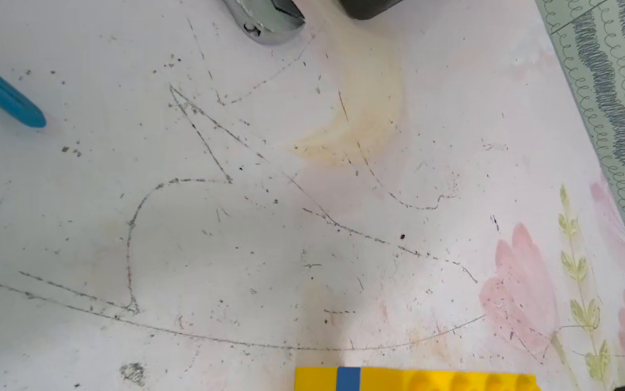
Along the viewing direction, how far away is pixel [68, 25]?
About 209 millimetres from the camera.
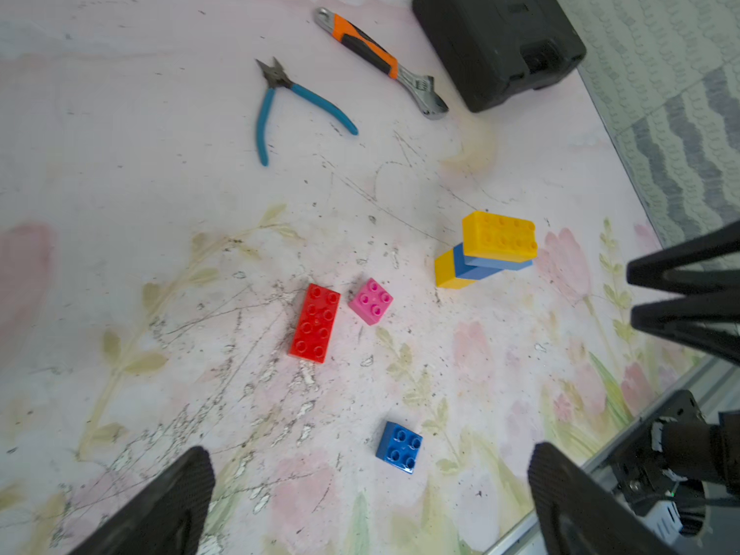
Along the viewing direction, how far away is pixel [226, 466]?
About 267 millimetres from the camera.
